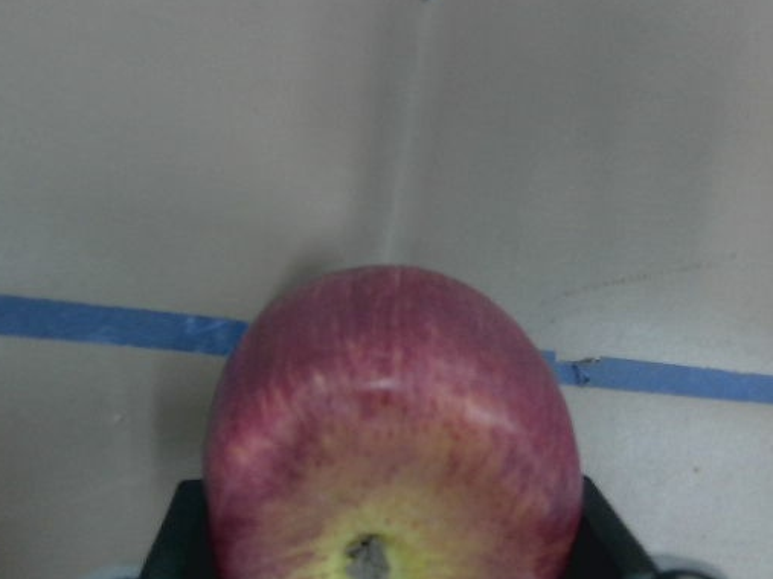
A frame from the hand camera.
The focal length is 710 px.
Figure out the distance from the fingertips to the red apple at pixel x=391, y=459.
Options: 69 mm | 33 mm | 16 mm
33 mm
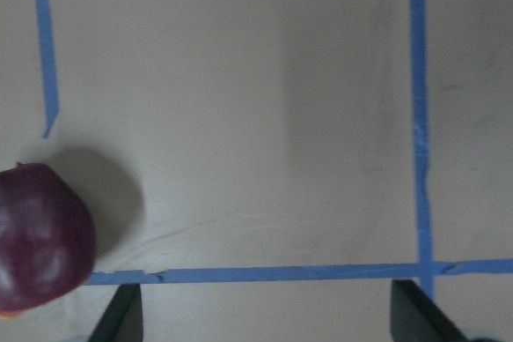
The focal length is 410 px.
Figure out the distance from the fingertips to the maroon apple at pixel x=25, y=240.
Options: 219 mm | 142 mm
142 mm
